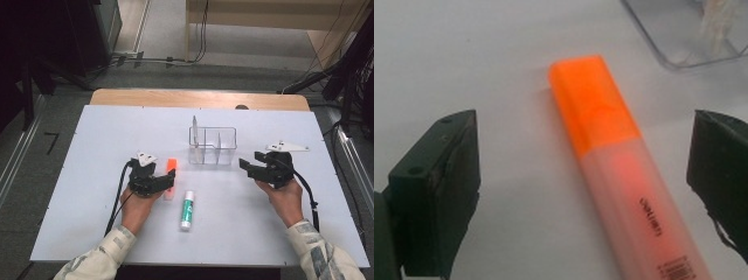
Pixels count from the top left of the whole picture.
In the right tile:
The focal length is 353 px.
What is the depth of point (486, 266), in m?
0.112
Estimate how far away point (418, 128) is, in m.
0.132
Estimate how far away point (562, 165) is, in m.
0.134
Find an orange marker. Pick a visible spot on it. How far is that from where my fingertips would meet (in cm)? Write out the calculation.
Where the fingertips would meet: pixel (580, 135), depth ≈ 11.2 cm
Orange marker: pixel (619, 178), depth ≈ 11.8 cm
Ahead = object depth - fingertip depth = 11.8 - 11.2 = 0.6 cm
Right of the fingertips ≈ 1.4 cm
Down from the fingertips ≈ 1.5 cm
Straight-line distance = √(ahead² + right² + down²) = √(0.6² + 1.4² + 1.5²) = 2.1 cm
